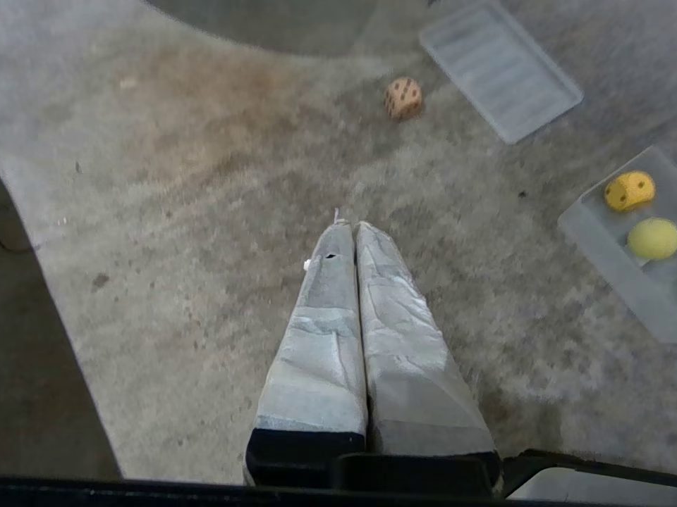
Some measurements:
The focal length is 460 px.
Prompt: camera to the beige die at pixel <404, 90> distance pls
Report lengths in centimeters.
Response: 75.0 cm.

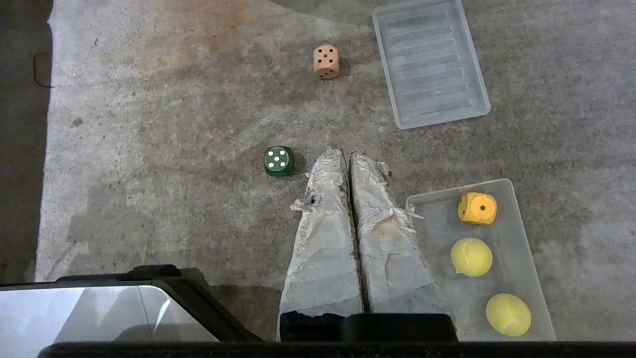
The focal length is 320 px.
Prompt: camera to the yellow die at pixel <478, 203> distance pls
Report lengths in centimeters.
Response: 54.5 cm.

